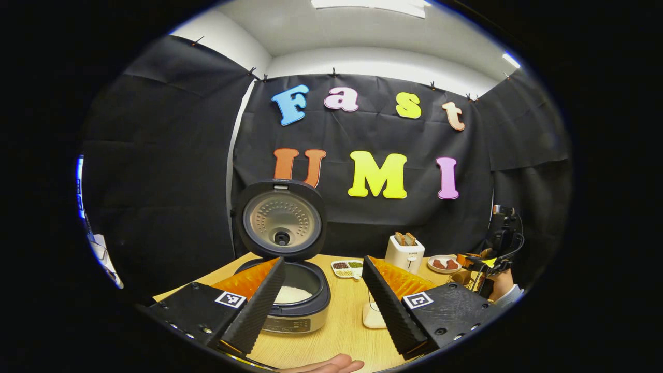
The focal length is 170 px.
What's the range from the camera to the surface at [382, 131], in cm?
88 cm
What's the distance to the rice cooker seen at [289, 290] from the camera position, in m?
0.37 m
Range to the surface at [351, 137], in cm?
90 cm
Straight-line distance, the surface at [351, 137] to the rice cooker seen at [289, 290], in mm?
872 mm
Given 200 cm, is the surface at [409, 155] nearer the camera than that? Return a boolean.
True
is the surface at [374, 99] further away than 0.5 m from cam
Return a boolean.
True
